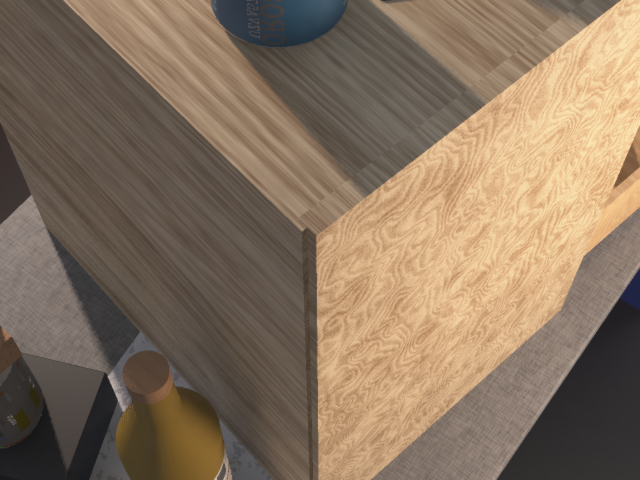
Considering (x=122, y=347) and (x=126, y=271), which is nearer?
(x=126, y=271)

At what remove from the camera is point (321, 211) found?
1.696 ft

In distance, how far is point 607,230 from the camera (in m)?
1.058

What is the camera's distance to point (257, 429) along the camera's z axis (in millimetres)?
880

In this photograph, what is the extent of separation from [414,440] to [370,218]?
18.99 inches

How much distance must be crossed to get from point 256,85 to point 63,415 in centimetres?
46.8

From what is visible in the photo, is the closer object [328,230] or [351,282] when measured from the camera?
[328,230]

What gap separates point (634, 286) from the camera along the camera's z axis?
172.6 cm

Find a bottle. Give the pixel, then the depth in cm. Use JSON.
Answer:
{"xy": [167, 427], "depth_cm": 73.3}

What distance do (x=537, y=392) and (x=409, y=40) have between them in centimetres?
52.3

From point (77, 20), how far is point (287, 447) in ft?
1.263

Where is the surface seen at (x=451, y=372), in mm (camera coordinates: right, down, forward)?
(109, 110, 901)

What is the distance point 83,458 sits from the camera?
93.0 centimetres

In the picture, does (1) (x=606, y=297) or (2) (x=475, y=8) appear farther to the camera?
(1) (x=606, y=297)

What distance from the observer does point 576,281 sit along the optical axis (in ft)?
3.486

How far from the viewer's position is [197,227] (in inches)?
25.62

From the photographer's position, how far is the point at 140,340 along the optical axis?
1028mm

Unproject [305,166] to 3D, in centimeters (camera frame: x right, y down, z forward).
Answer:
(-0.7, -3.6, 53.0)
